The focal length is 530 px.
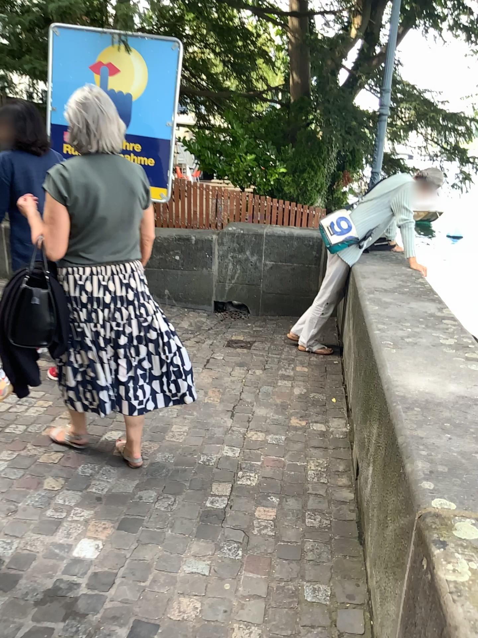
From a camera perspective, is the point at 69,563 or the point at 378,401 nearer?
the point at 69,563

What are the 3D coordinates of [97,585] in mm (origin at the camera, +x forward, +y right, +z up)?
(1798, -477, -926)

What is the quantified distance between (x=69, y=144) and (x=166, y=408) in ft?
5.04

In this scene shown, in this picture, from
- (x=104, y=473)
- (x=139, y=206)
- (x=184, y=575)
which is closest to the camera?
(x=184, y=575)

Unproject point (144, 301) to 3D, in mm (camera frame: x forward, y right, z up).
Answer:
(2348, -414, 46)

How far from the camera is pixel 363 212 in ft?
12.1

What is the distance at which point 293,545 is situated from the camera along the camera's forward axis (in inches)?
79.7

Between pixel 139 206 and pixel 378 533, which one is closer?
pixel 378 533

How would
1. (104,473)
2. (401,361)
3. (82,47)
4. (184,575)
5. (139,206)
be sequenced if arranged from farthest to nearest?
1. (82,47)
2. (104,473)
3. (139,206)
4. (401,361)
5. (184,575)

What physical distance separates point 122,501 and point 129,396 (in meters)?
0.45

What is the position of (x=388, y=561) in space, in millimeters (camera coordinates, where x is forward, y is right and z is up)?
(1819, 515, -851)

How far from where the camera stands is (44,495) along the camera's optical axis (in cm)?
224

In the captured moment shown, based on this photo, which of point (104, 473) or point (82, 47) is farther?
point (82, 47)

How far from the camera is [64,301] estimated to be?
2.14 metres

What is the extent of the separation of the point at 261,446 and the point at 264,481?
312 mm

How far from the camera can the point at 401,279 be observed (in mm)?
3303

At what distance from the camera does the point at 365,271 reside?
345cm

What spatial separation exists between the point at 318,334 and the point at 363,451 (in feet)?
6.00

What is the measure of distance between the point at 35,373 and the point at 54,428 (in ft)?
2.12

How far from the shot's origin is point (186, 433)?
9.28 feet

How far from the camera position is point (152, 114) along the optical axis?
420 cm

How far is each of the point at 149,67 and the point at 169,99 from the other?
0.30 meters

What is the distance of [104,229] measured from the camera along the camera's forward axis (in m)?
2.14
